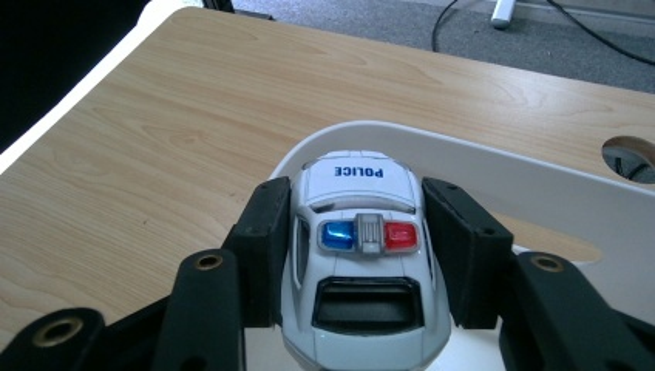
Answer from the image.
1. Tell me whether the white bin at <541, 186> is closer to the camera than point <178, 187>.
yep
